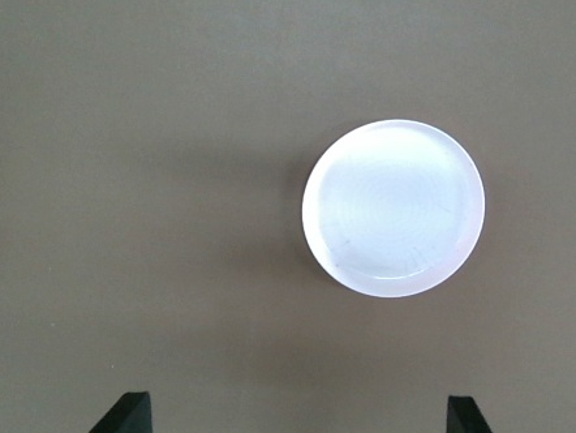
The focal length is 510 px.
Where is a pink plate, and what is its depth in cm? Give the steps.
Position in the image: (394, 209)
Edges: (301, 209), (484, 209)
Size in the image = 484 − 301 = 183 px
Physical size ≈ 18.6 cm
Depth = focal length × physical size / size in the image = 510 × 18.6 / 183 = 51.8 cm
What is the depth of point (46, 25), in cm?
46.4
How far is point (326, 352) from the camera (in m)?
0.571
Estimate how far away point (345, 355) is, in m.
0.572
